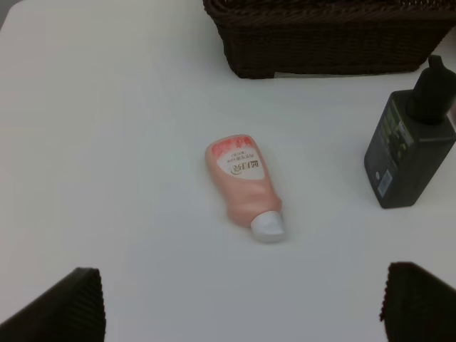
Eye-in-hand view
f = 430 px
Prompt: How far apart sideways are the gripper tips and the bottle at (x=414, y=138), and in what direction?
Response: right 0.14 metres

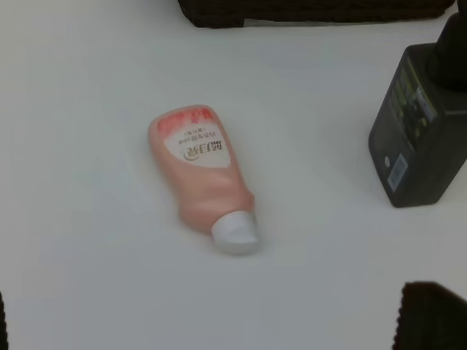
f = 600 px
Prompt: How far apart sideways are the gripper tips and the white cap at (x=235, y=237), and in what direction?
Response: right 0.03 metres

